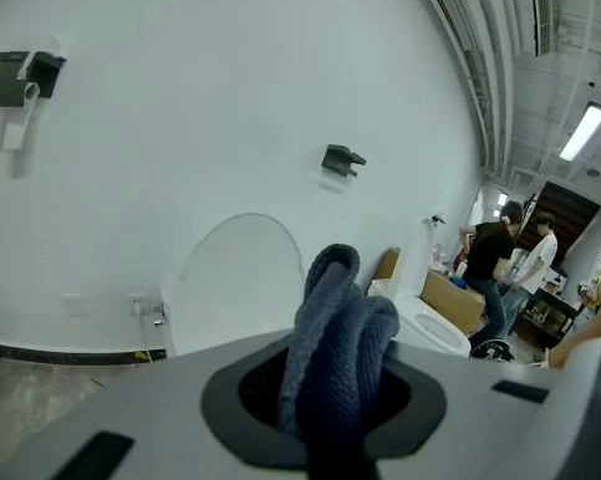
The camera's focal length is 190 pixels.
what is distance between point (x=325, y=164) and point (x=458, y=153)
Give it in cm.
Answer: about 200.7 cm
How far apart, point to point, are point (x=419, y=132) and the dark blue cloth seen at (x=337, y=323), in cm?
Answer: about 150.6 cm
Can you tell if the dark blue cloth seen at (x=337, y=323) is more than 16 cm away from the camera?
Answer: no
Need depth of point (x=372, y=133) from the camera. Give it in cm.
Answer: about 84.4 cm
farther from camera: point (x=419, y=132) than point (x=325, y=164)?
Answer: yes
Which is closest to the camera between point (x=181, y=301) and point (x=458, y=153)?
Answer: point (x=181, y=301)
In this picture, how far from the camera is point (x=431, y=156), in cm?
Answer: about 126.1 cm
